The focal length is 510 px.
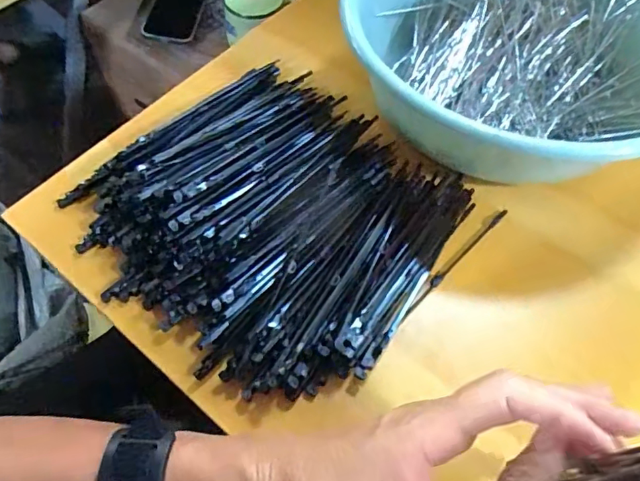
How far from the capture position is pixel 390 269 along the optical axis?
0.374 m

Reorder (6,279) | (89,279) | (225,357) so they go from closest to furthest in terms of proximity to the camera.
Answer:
(225,357) → (89,279) → (6,279)

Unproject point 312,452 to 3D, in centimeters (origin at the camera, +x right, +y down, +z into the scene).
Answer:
(-0.4, 10.2, 24.5)

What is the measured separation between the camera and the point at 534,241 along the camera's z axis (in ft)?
1.375

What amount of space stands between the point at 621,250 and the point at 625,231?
0.055 feet

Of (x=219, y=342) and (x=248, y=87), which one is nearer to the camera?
(x=219, y=342)

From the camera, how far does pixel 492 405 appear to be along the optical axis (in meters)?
0.219

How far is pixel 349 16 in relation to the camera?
44.2 cm

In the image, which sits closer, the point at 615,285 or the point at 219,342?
the point at 219,342

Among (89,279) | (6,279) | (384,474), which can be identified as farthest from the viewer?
(6,279)

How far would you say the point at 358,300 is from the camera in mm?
356

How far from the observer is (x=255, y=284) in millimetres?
355

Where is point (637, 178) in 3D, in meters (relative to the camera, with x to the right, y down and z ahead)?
(0.260, -0.051, 0.436)

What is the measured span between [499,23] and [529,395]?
35.4 cm

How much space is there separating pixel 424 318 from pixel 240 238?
0.477ft

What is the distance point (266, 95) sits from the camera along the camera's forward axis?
1.506ft

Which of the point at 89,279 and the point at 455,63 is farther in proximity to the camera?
the point at 455,63

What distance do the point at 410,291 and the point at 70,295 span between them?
381mm

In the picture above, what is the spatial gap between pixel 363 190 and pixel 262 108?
0.120m

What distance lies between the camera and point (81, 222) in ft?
1.339

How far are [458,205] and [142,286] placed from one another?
10.12 inches

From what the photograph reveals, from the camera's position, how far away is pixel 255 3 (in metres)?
0.693

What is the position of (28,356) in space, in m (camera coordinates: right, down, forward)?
(-0.307, 0.122, 0.512)
